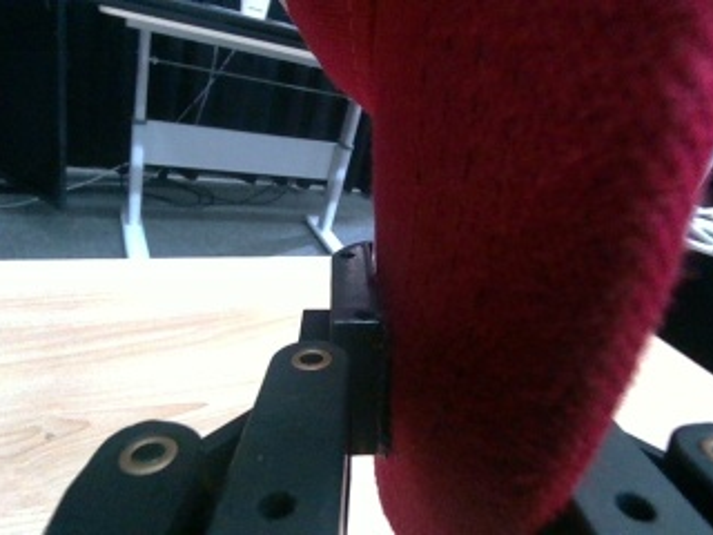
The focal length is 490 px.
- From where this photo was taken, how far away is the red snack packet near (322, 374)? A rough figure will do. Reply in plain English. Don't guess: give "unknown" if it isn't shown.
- unknown
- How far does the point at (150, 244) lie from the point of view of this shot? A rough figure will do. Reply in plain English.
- The point at (150, 244) sits about 1572 millimetres away.
